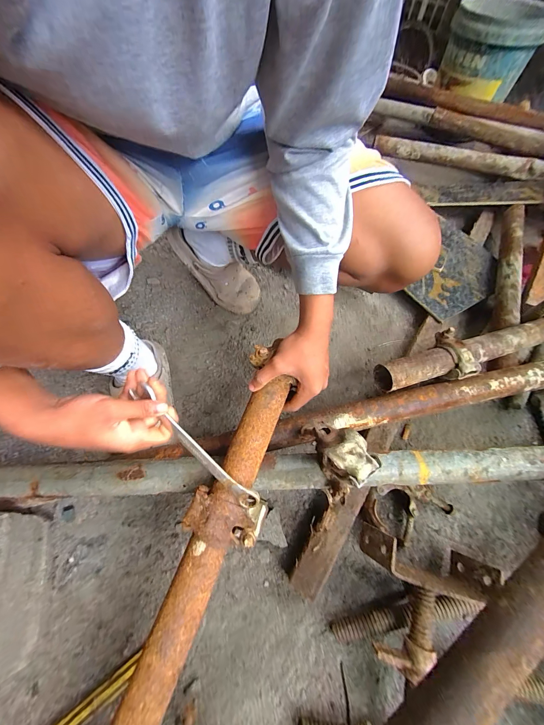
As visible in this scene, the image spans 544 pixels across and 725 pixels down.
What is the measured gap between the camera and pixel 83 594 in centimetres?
41.4

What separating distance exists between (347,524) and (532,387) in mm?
395

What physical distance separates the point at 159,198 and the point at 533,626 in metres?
0.635

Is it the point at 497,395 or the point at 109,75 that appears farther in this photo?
the point at 497,395

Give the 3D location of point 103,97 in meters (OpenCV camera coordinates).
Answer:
(-0.104, -0.164, 0.168)

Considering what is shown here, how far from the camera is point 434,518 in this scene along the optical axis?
489 millimetres

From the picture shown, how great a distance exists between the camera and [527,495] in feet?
1.691

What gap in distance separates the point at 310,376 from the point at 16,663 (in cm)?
53.3

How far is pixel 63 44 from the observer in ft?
0.454

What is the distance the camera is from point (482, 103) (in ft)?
3.041

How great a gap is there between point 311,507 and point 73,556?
0.395 metres

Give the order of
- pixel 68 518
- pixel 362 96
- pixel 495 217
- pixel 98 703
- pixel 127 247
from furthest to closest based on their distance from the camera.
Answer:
pixel 495 217
pixel 68 518
pixel 98 703
pixel 127 247
pixel 362 96

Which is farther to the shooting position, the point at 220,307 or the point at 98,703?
the point at 220,307

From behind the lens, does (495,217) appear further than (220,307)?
Yes

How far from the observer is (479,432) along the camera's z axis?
1.861 feet

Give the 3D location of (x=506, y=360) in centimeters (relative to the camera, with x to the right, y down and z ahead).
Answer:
(46.3, -0.4, 53.7)

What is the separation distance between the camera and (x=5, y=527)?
0.359 meters

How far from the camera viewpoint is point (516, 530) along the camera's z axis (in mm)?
485

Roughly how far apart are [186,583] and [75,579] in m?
0.259

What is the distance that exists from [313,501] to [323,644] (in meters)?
0.190

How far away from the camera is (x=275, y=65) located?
20.1cm

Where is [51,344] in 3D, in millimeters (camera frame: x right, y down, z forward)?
(-198, -16, 243)

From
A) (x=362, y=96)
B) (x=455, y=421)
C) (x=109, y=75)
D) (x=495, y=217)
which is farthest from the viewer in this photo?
(x=495, y=217)
